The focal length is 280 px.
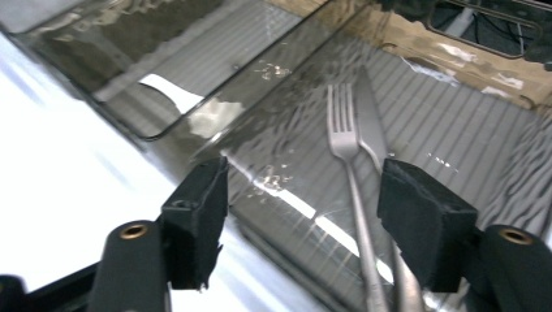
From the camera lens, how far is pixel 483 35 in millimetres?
251

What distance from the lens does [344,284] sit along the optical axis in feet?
0.605

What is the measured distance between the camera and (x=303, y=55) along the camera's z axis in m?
0.235

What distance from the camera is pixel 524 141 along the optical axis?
0.223 m

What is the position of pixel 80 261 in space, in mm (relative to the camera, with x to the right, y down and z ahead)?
(-141, 77, 203)

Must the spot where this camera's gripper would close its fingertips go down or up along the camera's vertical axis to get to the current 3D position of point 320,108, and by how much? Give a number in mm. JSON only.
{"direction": "up", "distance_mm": 50}

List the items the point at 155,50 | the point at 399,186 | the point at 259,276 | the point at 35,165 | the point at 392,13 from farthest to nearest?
the point at 155,50
the point at 392,13
the point at 35,165
the point at 259,276
the point at 399,186

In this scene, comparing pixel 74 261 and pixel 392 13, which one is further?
pixel 392 13

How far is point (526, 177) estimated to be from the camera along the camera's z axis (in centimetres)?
17.5

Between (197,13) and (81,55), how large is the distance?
13.1cm

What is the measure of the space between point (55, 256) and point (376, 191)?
24.4cm

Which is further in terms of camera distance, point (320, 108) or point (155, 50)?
point (155, 50)

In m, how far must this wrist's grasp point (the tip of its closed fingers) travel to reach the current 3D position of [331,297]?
0.109

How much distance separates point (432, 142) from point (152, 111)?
256mm

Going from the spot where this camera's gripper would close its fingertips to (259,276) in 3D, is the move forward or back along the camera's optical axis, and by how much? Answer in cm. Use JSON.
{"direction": "forward", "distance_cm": 7.8}

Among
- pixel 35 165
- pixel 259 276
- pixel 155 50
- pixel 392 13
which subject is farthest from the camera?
pixel 155 50

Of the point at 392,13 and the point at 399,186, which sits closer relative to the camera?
the point at 399,186

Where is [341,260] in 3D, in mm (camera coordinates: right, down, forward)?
(45, 71, 192)

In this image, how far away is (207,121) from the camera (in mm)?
184

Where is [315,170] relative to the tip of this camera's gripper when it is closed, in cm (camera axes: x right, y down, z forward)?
(2.3, 0.6, 11.5)

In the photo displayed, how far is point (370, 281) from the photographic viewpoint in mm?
183

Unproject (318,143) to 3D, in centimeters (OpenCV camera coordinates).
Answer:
(3.6, -1.0, 24.0)

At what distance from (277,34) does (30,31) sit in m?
0.227

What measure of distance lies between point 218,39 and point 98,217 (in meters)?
0.223

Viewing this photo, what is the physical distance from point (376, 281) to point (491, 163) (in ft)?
0.449

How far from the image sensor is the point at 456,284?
0.230 ft

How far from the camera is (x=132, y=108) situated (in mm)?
278
